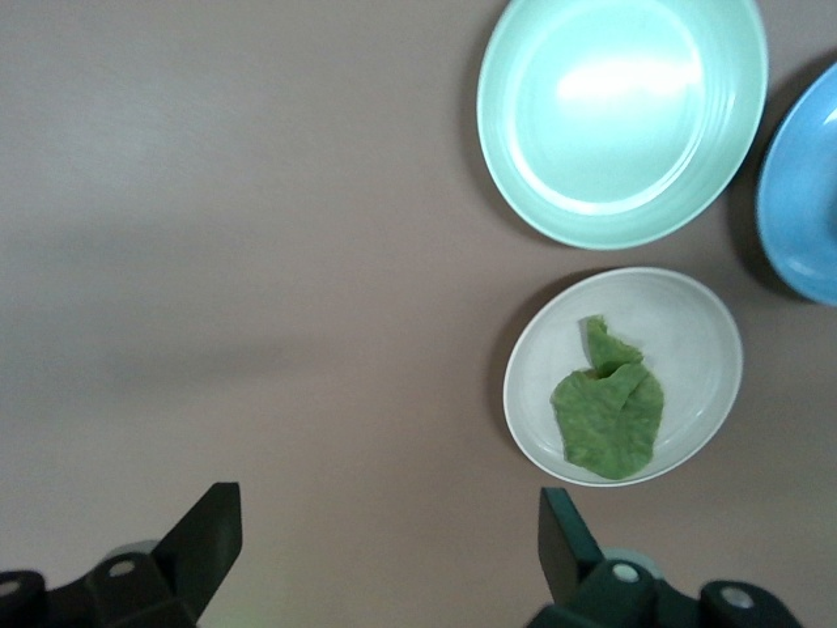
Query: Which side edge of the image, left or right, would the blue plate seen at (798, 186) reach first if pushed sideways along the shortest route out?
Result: Right.
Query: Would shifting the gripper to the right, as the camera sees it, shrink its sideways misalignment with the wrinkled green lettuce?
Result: Yes.
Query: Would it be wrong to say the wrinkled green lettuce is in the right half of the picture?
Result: No.
